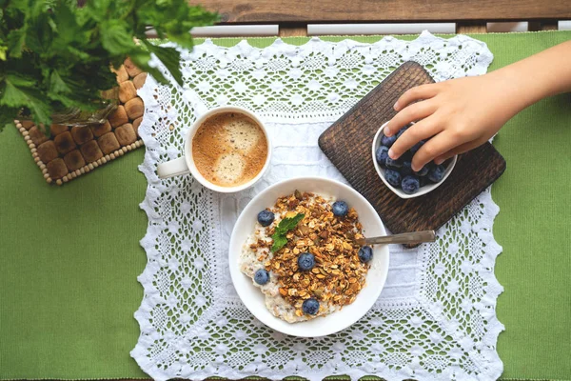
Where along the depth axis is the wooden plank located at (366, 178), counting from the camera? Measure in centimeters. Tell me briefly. Roughly 82.6 centimeters.
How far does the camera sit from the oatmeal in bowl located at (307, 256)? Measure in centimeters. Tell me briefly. About 78.4 centimeters from the camera.
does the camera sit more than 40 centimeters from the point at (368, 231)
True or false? True.
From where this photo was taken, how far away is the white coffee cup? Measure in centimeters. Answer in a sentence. It's 79.6 centimeters away.
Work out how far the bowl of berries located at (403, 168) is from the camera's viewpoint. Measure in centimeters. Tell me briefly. Depth: 78.9 centimeters.
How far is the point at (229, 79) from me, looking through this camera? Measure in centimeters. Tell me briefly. Approximately 84.2 centimeters.
